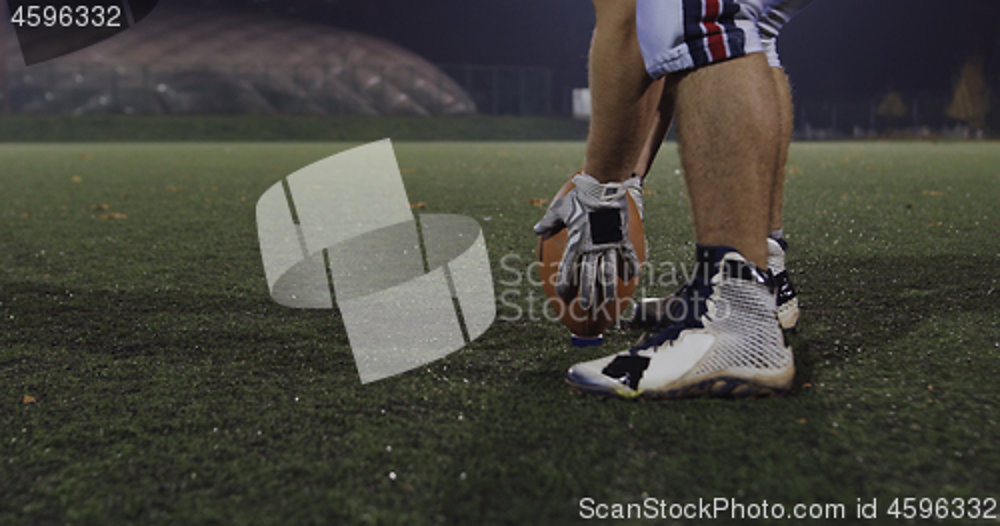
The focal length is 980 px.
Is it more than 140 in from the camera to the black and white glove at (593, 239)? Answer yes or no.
no
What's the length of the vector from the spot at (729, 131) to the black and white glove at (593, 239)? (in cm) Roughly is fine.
27 cm
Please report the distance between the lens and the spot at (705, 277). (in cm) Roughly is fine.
That's 125 cm.
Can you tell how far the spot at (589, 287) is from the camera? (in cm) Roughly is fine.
140 cm.
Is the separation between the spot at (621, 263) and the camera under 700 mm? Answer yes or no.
no
